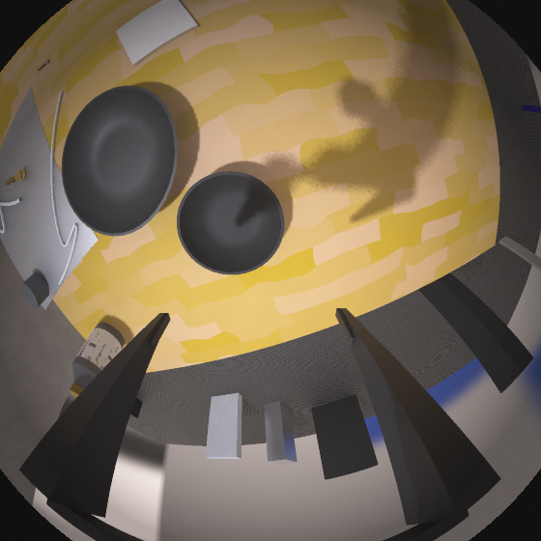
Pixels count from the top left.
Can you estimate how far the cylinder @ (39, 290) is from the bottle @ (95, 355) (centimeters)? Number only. 17.3
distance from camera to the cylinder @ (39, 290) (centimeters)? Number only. 20.0
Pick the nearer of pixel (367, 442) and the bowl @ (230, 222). bowl @ (230, 222)
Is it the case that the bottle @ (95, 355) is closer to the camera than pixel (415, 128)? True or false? False.
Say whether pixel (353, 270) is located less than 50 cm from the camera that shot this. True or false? True.
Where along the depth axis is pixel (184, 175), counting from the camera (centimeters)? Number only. 17.7
